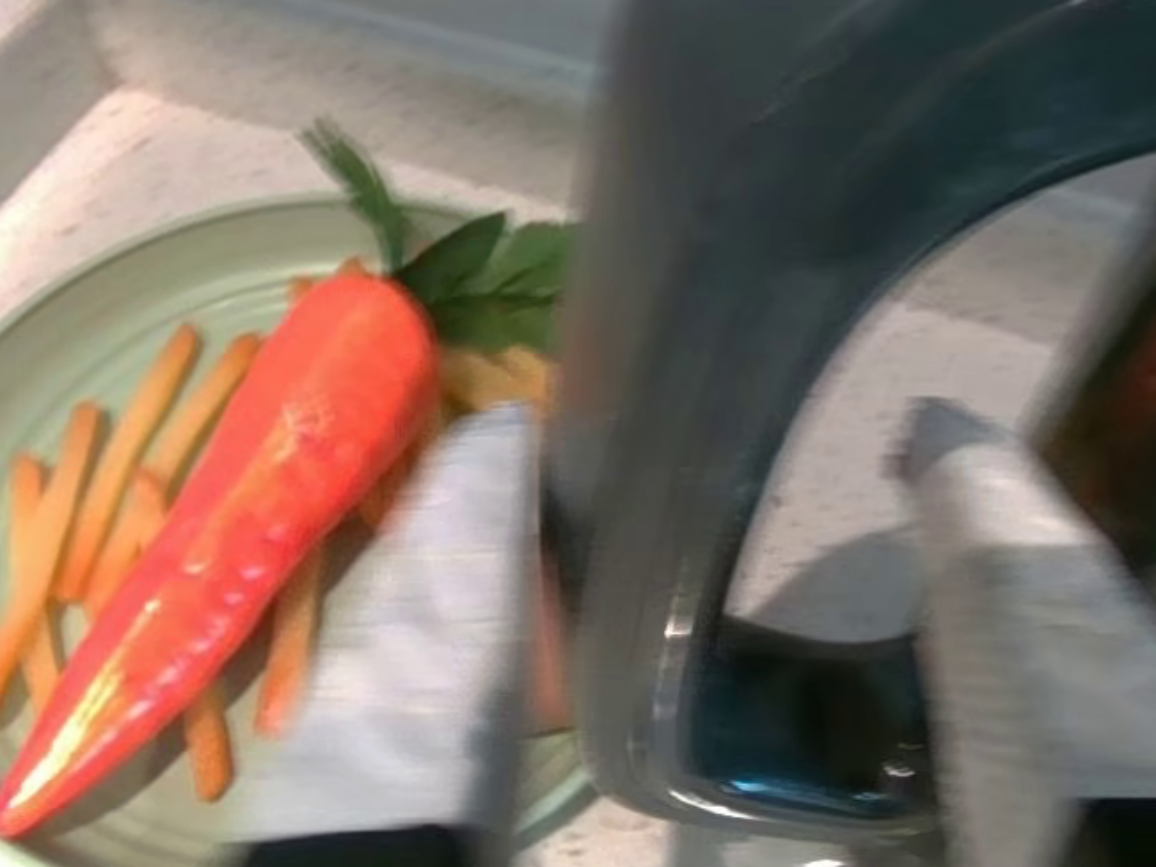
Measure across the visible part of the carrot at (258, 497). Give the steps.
Real size ~ 14.6 cm
Opposite edges: (6, 834), (410, 295)
Size in pixels = sqrt((410 - 6)**2 + (834 - 295)**2) = 674 px
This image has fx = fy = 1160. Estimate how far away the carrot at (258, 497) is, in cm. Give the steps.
Distance from the camera = focal length * real size / size in pixels = 1160 * 14.6 / 674 = 25.1 cm
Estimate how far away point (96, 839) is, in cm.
24.9
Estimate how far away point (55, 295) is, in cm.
31.2
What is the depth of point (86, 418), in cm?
30.9
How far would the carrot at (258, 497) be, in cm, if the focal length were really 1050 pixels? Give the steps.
Distance from the camera = focal length * real size / size in pixels = 1050 * 14.6 / 674 = 22.7 cm
